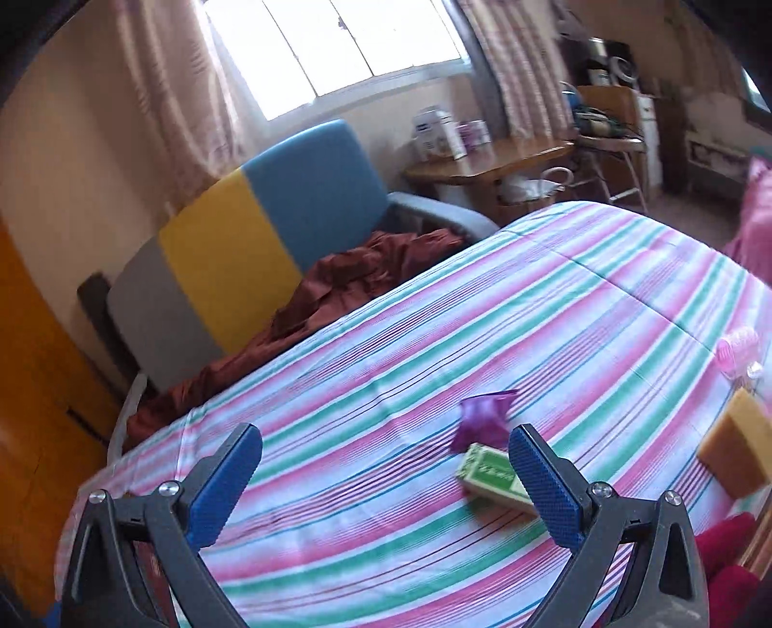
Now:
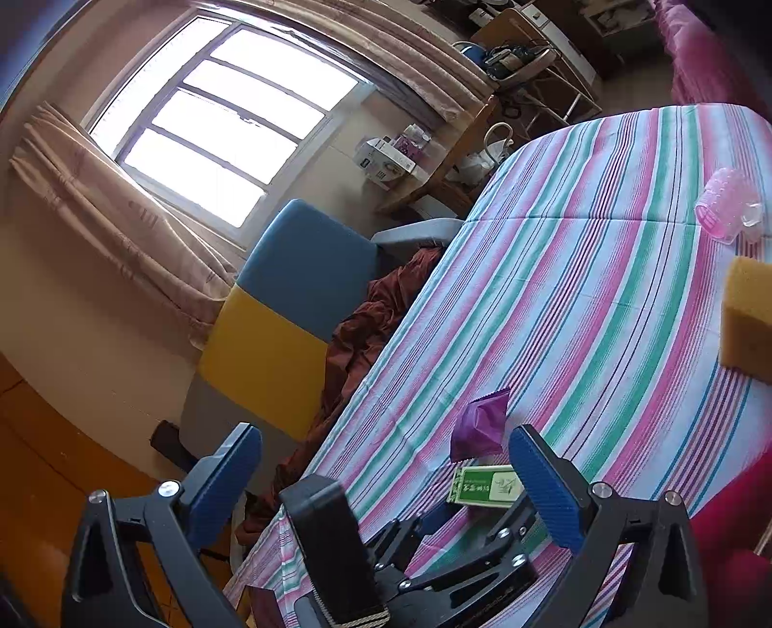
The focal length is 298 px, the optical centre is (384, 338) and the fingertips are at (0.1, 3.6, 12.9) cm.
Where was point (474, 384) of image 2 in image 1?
[479, 376]
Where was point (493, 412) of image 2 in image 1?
[502, 410]
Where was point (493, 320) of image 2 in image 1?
[514, 328]
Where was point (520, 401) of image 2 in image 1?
[526, 411]
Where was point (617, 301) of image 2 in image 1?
[634, 369]
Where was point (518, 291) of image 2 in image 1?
[546, 315]
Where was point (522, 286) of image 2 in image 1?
[551, 314]
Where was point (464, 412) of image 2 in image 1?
[475, 398]
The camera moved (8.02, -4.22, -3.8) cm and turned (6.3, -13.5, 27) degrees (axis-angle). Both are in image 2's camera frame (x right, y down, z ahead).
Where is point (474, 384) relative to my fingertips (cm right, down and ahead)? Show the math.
In image 1: (479, 376)
Lens distortion: small
Corrected for the turn = (479, 376) rotated by (-6.3, 13.5, -27) degrees = (580, 344)
Parallax in x = 580 − 474 = 106 px
Pixels from centre = 580 − 384 = 196 px
Depth = (focal length × move right − pixels from centre × move ahead) / parallax = (298 × 8.02 − 196 × (-3.8)) / 106 = (2389.96 − (-744.8)) / 106 = 3134.76 / 106 = 29.6 cm
Right of the camera ≈ 9.3 cm
Down from the camera ≈ 4.7 cm
Offset = (right, down, depth) − fingertips = (9.3, 4.7, 29.6) − (0.1, 3.6, 12.9) = (9.2, 1.1, 16.7) cm
Between the fingers? no
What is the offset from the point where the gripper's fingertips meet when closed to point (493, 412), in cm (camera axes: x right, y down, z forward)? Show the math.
In image 1: (502, 410)
Lens distortion: small
Corrected for the turn = (502, 410) rotated by (-6.3, 13.5, -27) degrees = (629, 367)
Parallax in x = 629 − 493 = 136 px
Pixels from centre = 629 − 384 = 245 px
Depth = (focal length × move right − pixels from centre × move ahead) / parallax = (298 × 8.02 − 245 × (-3.8)) / 136 = (2389.96 − (-931)) / 136 = 3320.96 / 136 = 24.4 cm
Right of the camera ≈ 9.6 cm
Down from the camera ≈ 6.5 cm
Offset = (right, down, depth) − fingertips = (9.6, 6.5, 24.4) − (0.1, 3.6, 12.9) = (9.5, 2.9, 11.5) cm
Between the fingers? no
